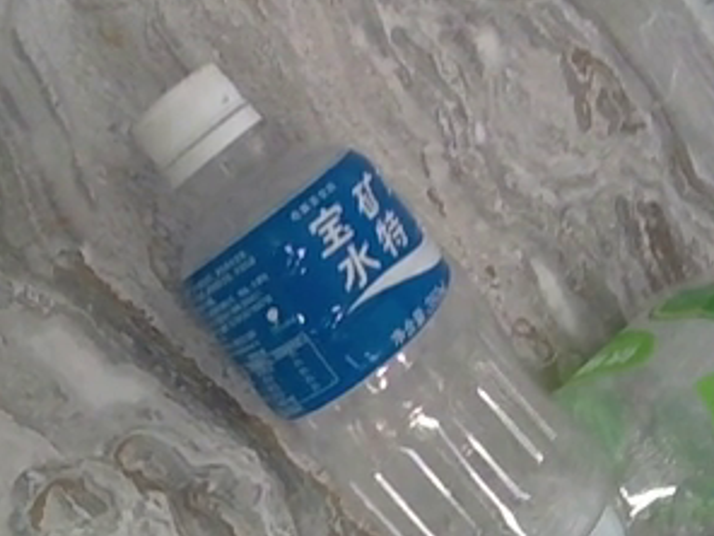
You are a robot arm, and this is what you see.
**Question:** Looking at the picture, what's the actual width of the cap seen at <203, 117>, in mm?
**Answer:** Maybe 20 millimeters.

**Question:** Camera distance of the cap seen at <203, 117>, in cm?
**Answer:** Roughly 24.8 centimeters from the viewpoint.

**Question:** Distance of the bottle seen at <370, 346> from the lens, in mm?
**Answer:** Approximately 235 millimeters.

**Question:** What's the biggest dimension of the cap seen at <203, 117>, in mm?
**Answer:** Approximately 29 millimeters.

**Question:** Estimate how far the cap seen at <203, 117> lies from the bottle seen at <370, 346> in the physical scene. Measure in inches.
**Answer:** Looks like 2.9 inches.

